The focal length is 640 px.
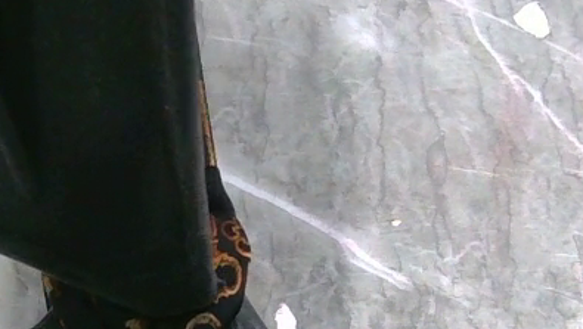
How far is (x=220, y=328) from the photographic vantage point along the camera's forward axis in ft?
0.360

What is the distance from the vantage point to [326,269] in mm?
161

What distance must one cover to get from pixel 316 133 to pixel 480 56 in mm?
50

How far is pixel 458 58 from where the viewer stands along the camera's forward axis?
181mm

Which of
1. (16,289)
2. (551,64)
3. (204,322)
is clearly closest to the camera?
(204,322)

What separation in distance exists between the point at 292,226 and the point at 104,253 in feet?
0.253

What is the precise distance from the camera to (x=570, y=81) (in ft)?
0.610

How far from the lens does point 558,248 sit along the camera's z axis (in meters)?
0.175

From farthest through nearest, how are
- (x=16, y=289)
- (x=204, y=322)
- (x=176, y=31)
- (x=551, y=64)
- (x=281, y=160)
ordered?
(x=551, y=64) → (x=281, y=160) → (x=16, y=289) → (x=204, y=322) → (x=176, y=31)

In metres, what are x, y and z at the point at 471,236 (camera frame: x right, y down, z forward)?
(0.045, 0.019, 0.171)

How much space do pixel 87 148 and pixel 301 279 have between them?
9.0 cm

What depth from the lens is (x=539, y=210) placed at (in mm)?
176

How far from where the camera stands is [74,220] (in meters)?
0.086

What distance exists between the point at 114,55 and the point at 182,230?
0.096 ft

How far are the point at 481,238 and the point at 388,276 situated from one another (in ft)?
0.087

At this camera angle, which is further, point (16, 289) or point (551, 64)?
point (551, 64)

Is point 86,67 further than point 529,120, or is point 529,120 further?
point 529,120

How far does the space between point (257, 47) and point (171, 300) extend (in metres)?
0.088

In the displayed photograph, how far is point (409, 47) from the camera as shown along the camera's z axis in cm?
17.9

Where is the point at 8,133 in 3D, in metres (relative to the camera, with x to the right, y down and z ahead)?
(-0.035, -0.004, 0.075)

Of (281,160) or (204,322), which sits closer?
(204,322)

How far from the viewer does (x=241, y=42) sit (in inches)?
6.70

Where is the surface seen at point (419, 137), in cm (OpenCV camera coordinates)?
(3.3, -0.7, 17.4)
